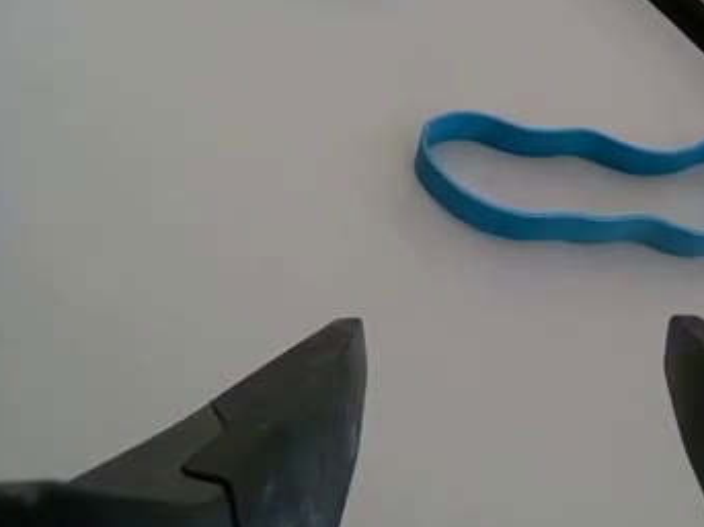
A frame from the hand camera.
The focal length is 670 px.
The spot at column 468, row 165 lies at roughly 10 inches from the camera.
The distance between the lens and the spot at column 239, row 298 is 9 inches.
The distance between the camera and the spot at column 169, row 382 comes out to 8 inches.
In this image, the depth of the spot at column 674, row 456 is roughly 8 inches.
